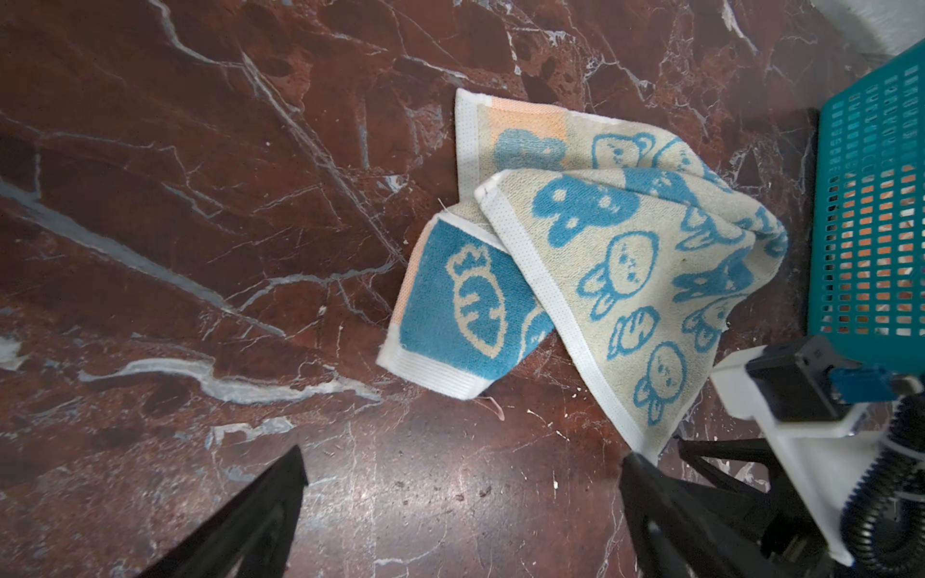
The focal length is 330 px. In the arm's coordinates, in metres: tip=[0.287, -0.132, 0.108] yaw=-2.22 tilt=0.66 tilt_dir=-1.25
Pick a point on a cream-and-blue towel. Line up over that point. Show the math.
Cream-and-blue towel: pixel (625, 280)
Spot straight below the gripper: (387, 393)
Error right in the image ≈ 0.160 m
Error up in the image ≈ 0.064 m
Image right, in the arm's axes = (cos(yaw), sin(yaw)) = (cos(-2.22), sin(-2.22)) = (-0.605, -0.797)
Image up, in the arm's axes = (-sin(yaw), cos(yaw)) = (0.797, -0.605)
Move = error right · image right + error up · image up = 0.160 · (-0.605, -0.797) + 0.064 · (0.797, -0.605) = (-0.046, -0.166) m
Goal = tip + move = (0.287, -0.132) + (-0.046, -0.166) = (0.241, -0.298) m
Distance to move = √((-0.046)² + (-0.166)²) = 0.172 m
Lined up already (within 0.02 m)? 0.172 ≥ 0.02, so no
